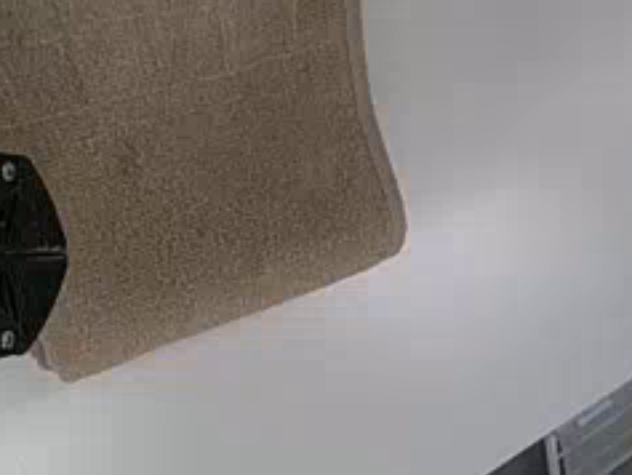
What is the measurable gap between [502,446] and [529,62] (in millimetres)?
302

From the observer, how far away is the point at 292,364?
356 millimetres

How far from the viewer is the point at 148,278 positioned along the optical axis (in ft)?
0.892

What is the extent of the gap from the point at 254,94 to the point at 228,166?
0.037 m

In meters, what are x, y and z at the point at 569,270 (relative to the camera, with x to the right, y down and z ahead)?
(0.188, 0.025, 0.453)

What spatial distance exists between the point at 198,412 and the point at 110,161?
0.161 m

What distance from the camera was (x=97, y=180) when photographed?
0.253 metres

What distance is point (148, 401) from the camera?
317 millimetres

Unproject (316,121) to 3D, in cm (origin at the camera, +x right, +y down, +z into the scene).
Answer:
(-0.1, -5.8, 29.4)

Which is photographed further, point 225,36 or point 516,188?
point 516,188

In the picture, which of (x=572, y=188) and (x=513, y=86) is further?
(x=572, y=188)

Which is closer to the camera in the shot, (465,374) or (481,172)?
(481,172)

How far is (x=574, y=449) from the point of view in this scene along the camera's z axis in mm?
1928

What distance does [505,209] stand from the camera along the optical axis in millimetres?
400

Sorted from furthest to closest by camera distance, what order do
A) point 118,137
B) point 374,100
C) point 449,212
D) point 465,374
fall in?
point 465,374 > point 449,212 > point 374,100 > point 118,137

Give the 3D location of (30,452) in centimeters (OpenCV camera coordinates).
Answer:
(-15.3, 11.5, 29.2)

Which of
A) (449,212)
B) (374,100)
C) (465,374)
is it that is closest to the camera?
(374,100)

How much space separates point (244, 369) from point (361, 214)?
0.116 metres

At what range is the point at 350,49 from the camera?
0.293 m

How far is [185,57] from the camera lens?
0.259 metres

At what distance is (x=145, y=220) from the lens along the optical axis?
0.873 feet

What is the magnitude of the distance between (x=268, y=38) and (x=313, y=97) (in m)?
0.036

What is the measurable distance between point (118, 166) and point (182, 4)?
0.253 ft
